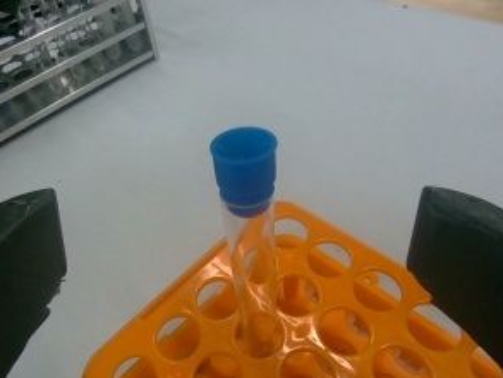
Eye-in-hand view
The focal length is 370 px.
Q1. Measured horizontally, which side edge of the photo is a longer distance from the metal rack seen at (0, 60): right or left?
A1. Right.

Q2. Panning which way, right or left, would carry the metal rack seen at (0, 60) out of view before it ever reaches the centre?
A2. Right.

